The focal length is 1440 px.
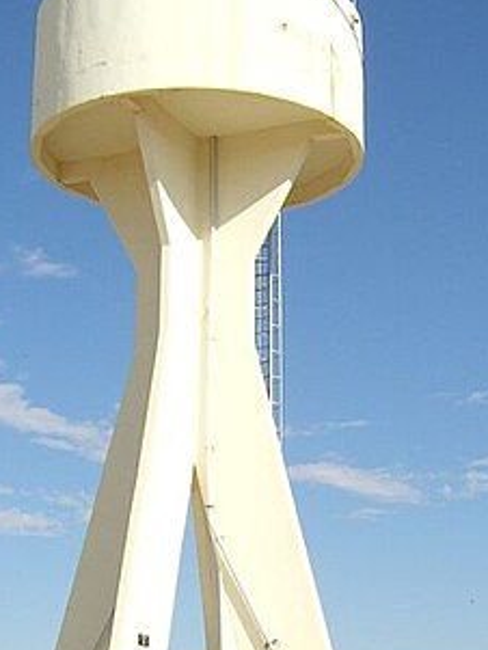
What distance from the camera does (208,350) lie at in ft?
83.2

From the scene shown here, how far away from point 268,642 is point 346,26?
37.1 ft

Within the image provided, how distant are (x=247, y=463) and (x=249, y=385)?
1360 mm

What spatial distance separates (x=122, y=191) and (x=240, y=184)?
2.25 meters

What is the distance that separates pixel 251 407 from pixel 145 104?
18.0ft

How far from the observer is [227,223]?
2574cm

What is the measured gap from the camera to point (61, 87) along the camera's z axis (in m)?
25.1

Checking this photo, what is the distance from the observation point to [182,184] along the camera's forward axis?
25.6 meters

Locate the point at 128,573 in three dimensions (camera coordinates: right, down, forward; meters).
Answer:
(-1.84, 3.96, 22.84)

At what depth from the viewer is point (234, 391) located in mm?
25254

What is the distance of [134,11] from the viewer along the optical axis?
968 inches

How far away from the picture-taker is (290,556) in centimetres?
2449

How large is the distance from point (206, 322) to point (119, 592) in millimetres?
5236

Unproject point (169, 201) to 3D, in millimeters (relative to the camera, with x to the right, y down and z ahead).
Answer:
(-1288, -2123, 25008)

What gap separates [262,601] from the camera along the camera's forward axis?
2456 cm

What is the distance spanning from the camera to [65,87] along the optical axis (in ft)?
81.8

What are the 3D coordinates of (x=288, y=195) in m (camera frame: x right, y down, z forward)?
(0.83, -2.43, 27.29)

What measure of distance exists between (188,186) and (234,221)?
1.02m
